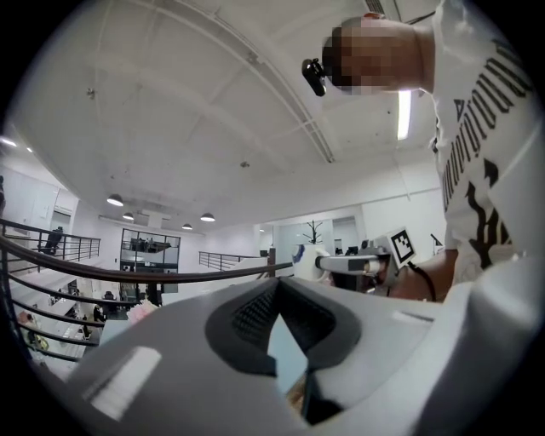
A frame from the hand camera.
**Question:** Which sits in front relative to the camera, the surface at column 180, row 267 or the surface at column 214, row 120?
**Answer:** The surface at column 214, row 120

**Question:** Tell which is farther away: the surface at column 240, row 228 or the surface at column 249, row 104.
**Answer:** The surface at column 240, row 228

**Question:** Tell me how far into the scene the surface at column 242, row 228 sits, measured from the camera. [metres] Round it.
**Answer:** 5.3 metres

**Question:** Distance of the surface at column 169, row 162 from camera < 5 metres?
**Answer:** Yes

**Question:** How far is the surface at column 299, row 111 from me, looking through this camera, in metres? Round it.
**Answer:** 1.9 metres

